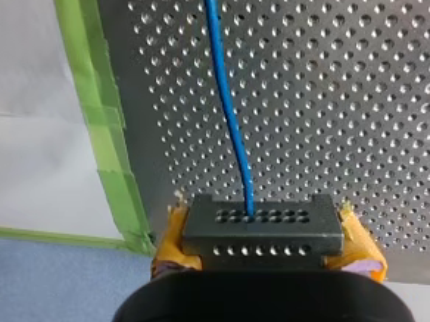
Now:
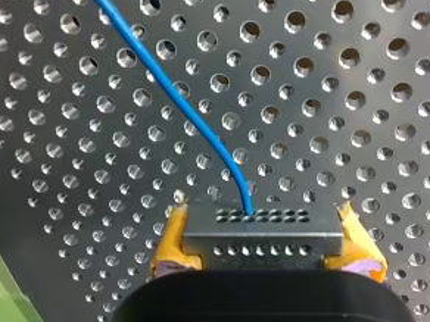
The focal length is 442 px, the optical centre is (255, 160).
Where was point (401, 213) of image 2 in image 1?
[365, 163]
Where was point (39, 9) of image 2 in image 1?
[203, 29]
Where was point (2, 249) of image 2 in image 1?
[129, 145]
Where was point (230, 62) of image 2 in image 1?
[297, 75]
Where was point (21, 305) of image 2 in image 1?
[127, 179]
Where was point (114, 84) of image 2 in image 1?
[231, 72]
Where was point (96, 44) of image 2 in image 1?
[229, 52]
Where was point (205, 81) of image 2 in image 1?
[281, 81]
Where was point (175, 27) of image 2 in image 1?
[274, 53]
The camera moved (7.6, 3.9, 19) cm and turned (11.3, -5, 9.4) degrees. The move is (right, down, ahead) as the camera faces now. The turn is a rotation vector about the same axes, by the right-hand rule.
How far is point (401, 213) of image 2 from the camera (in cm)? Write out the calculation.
Same point in image 1: (365, 163)
Lens distortion: small
Without the rotation = (365, 163) rotated by (-11.3, 5, -9.4) degrees = (416, 230)
Parallax in y = 230 − 213 = 17 px
Pixels from centre = 230 − 160 = 70 px
Depth = (focal length × move down − pixels from centre × move ahead) / parallax = (442 × 3.9 − 70 × 19) / 17 = (1723.8 − 1330) / 17 = 393.8 / 17 = 23.2 cm
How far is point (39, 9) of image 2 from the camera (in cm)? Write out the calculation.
Same point in image 1: (203, 29)
Lens distortion: small
Without the rotation = (203, 29) rotated by (-11.3, 5, -9.4) degrees = (230, 127)
Parallax in x = 230 − 39 = 191 px
Pixels from centre = 230 − 255 = -25 px
Depth = (focal length × move right − pixels from centre × move ahead) / parallax = (442 × 7.6 − (-25) × 19) / 191 = (3359.2 − (-475)) / 191 = 3834.2 / 191 = 20.1 cm
